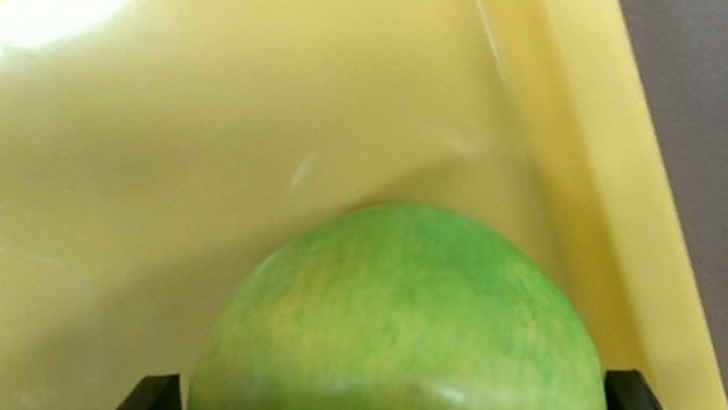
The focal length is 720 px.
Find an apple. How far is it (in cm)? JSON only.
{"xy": [397, 392], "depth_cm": 11.3}
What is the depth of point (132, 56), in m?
0.160
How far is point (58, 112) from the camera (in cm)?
16.3
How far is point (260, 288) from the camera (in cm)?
13.0
